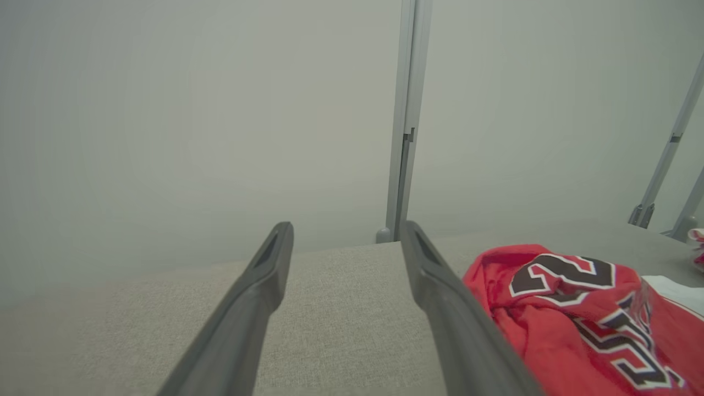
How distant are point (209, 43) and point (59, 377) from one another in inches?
20.63

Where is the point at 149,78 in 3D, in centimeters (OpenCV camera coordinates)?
(-37.1, -24.3, 47.6)

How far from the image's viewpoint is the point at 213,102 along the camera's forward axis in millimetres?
519

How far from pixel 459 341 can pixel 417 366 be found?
187 mm

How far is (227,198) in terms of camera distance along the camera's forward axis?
595mm

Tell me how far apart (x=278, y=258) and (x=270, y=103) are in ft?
1.77

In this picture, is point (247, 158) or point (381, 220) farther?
point (381, 220)

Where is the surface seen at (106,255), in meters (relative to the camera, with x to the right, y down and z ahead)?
(-0.536, 0.096, 0.569)

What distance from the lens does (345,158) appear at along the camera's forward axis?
631 millimetres

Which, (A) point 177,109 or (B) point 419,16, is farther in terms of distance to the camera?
(B) point 419,16

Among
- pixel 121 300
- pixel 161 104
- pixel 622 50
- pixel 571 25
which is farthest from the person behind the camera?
pixel 622 50

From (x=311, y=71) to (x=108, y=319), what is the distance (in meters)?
0.51

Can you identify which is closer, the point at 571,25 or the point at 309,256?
the point at 309,256

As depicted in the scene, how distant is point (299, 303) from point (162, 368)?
127 mm

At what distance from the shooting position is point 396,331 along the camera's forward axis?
0.25 meters

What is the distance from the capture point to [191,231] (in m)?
0.60

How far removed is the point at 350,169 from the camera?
64.5 centimetres

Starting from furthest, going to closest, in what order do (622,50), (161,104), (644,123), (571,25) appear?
1. (644,123)
2. (622,50)
3. (571,25)
4. (161,104)

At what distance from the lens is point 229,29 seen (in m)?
0.48

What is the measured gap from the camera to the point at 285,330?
10.02 inches

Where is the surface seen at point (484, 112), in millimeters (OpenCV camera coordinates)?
(337, -253, 681)

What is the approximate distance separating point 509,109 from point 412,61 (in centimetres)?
29.7

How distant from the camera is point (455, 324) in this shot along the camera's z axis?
6.7 centimetres
